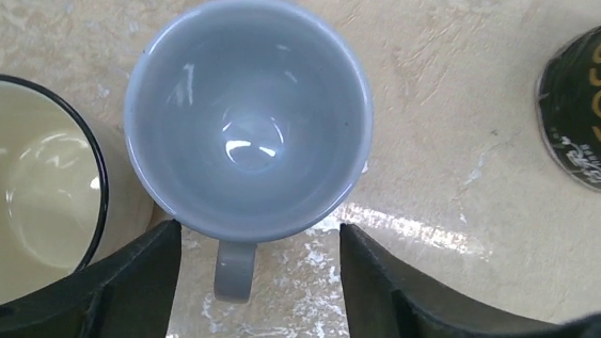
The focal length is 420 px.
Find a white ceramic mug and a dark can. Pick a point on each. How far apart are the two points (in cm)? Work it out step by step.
White ceramic mug: at (38, 194), depth ≈ 22.9 cm
Dark can: at (578, 82), depth ≈ 21.5 cm
Gap in the image plane ≈ 29.6 cm
Depth gap = 22.9 - 21.5 = 1.4 cm
Distance = sqrt(gap in the image plane^2 + depth gap^2) = sqrt(29.6^2 + 1.4^2) = 29.6 cm
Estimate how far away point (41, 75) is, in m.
0.235
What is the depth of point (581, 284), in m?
0.242
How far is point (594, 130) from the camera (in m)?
0.209
